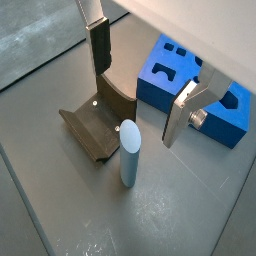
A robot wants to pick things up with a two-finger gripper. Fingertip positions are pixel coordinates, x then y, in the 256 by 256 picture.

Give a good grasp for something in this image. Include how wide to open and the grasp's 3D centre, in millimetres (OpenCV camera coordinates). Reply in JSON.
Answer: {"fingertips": [[112, 150], [146, 149]], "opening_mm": 51, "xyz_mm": [7, 26, 242]}

